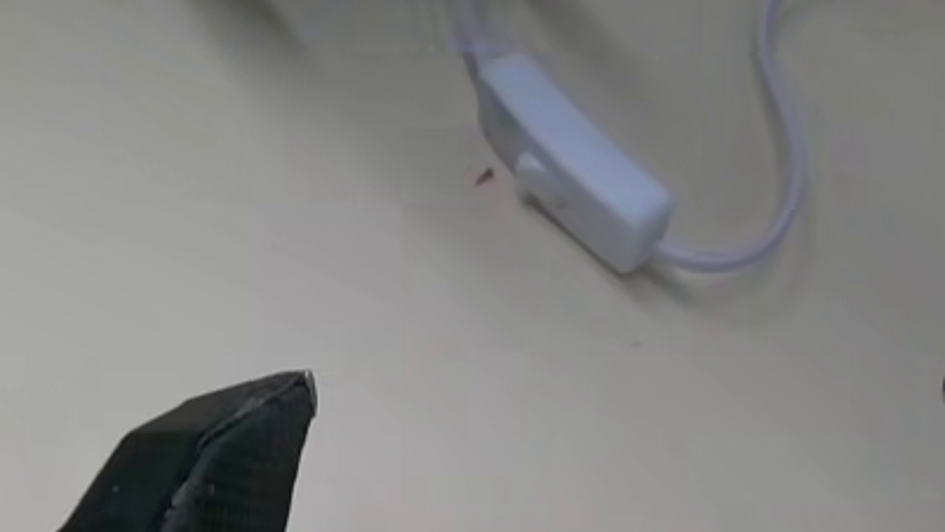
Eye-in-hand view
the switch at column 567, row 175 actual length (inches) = 2.6
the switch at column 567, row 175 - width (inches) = 1.0
